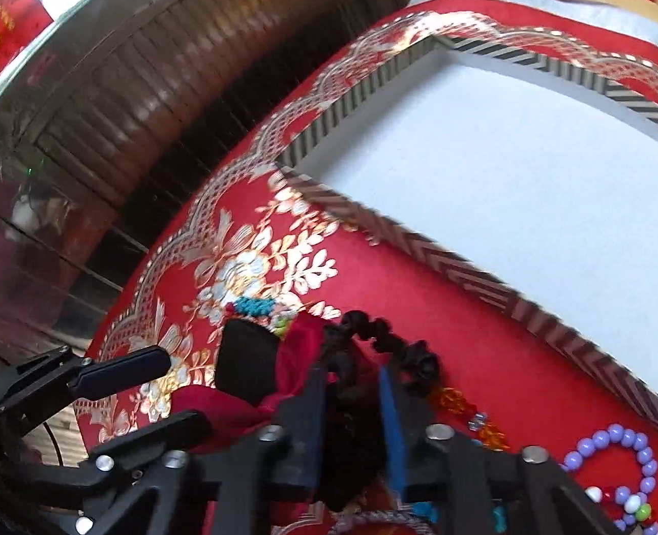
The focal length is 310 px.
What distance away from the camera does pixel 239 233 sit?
0.835ft

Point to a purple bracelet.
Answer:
(619, 462)

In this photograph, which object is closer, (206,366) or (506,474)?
(506,474)

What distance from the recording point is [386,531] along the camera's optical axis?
11.3 centimetres

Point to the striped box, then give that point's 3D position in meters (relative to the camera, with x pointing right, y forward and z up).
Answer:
[446, 258], at (0.054, 0.137, 0.005)

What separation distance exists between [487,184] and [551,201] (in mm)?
45

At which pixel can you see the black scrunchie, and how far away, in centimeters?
[385,345], 13.9 centimeters

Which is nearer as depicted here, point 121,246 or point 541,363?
point 541,363

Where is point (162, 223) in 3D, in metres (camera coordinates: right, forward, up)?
(-0.254, 0.428, 0.072)

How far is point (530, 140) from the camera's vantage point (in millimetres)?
183

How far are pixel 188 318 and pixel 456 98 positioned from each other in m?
0.295

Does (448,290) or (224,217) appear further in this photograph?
(224,217)

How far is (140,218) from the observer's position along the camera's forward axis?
0.399 metres

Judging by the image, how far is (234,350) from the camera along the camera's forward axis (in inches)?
6.10

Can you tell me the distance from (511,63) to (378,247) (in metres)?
0.227

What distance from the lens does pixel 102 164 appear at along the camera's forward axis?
1.062 feet

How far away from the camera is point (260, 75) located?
1.408 ft

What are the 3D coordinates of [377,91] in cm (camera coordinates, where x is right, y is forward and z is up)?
(4.0, 24.5, 15.7)

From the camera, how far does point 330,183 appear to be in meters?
0.234
